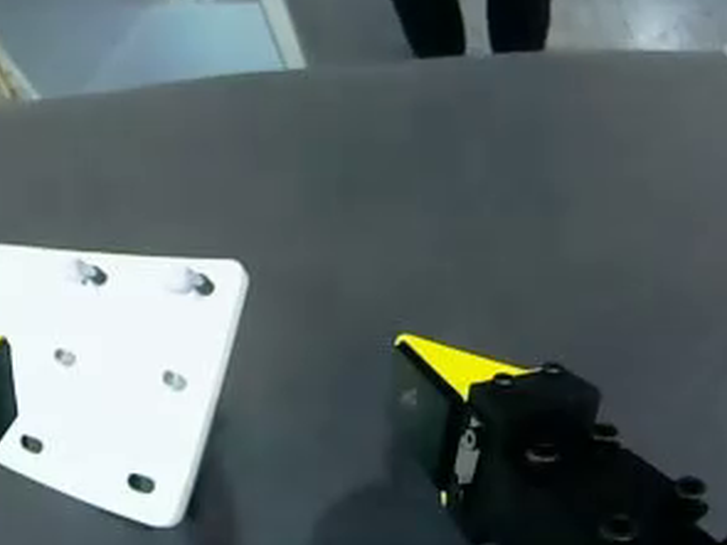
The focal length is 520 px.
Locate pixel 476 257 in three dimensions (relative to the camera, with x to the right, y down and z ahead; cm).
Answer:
(6.3, -0.6, 28.6)

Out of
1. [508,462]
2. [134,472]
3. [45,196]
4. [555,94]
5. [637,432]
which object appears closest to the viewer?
[508,462]

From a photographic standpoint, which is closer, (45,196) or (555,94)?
(555,94)

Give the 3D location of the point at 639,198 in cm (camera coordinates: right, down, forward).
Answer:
(16.6, -3.3, 27.8)

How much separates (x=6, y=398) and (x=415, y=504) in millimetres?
189

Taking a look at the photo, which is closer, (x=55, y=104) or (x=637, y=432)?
(x=637, y=432)

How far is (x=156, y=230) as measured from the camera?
0.335 m

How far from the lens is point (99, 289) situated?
1.014ft

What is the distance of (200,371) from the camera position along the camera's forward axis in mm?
272

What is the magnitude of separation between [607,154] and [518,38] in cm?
75.6

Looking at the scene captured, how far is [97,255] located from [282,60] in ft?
2.516

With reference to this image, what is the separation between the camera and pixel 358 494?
23.5 cm

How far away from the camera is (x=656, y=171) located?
28.3cm

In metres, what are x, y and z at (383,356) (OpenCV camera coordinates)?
(0.011, 0.043, 0.269)

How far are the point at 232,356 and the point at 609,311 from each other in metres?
0.203

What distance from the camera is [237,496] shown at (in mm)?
241

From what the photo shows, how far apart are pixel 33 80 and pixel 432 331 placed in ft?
5.534

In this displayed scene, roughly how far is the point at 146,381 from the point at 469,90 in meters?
0.281

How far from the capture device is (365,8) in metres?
1.167

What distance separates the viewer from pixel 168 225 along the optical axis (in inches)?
13.17

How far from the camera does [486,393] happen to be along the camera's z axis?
0.290ft

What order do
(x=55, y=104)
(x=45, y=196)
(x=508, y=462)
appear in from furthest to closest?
1. (x=55, y=104)
2. (x=45, y=196)
3. (x=508, y=462)

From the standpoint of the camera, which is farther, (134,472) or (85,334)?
(85,334)
